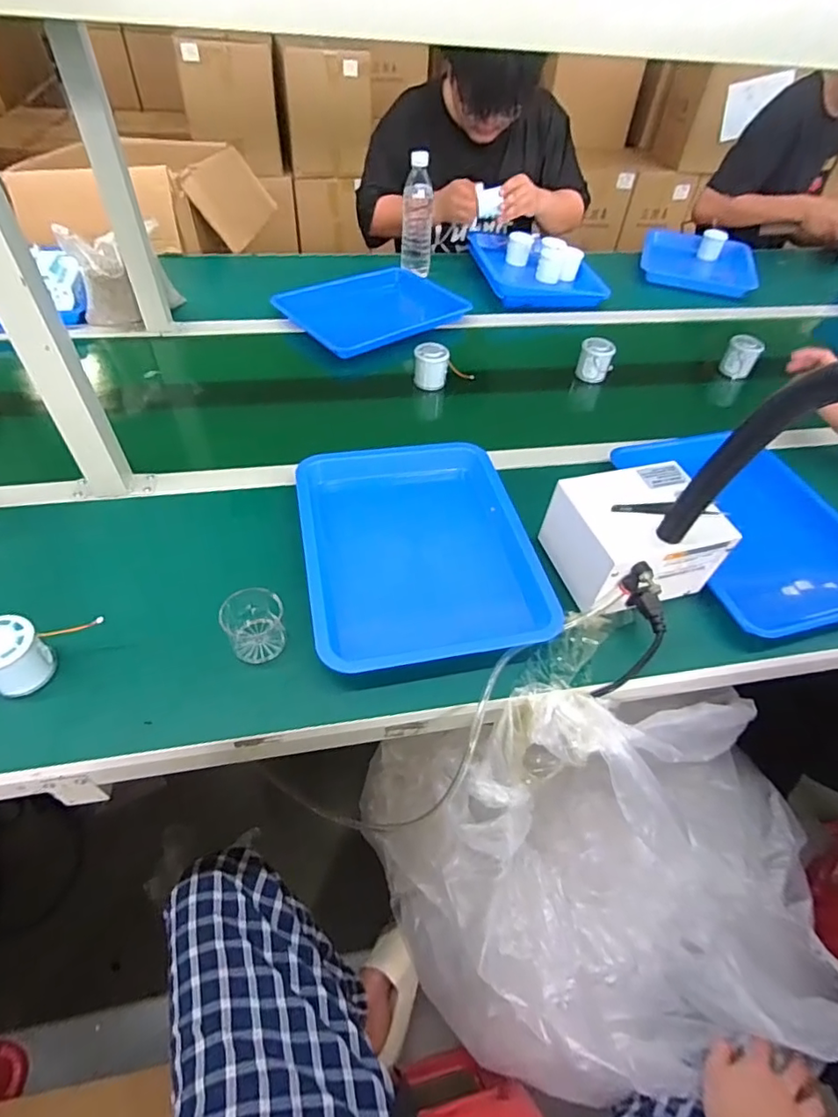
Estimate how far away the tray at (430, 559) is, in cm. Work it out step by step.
Edges: (313, 645), (560, 604)
Physical span ≈ 30.5 cm
Apparent span = sqrt((560 - 313)^2 + (645 - 604)^2) = 250 px
Focal length ≈ 530 px
Distance from the camera = focal length * physical span / apparent span = 530 * 30.5 / 250 = 64.7 cm
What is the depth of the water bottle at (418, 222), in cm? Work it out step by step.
Edges: (419, 150), (415, 274)
Physical span ≈ 26.3 cm
Apparent span = sqrt((419 - 415)^2 + (274 - 150)^2) = 124 px
Distance from the camera = focal length * physical span / apparent span = 530 * 26.3 / 124 = 112.4 cm
